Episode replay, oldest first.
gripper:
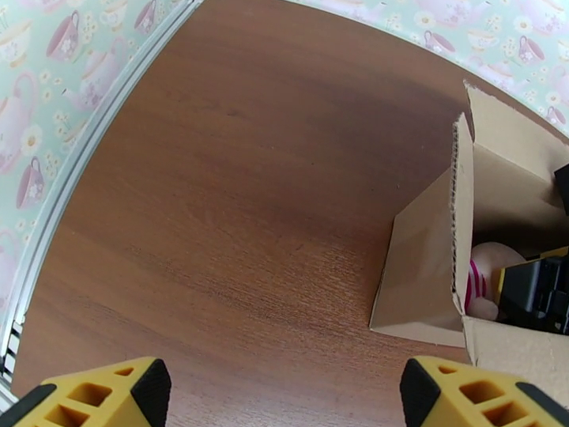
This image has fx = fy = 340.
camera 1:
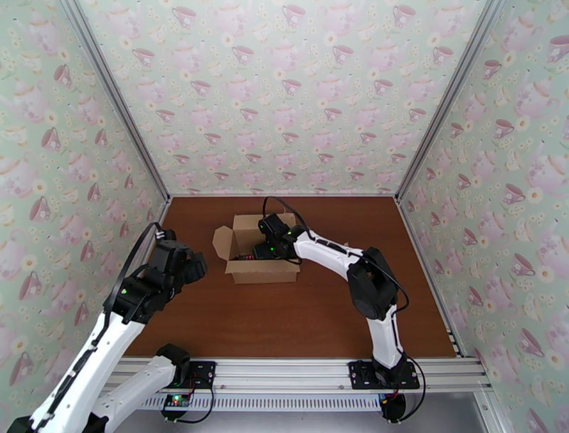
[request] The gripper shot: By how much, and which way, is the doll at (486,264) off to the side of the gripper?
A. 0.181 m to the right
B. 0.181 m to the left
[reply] A.
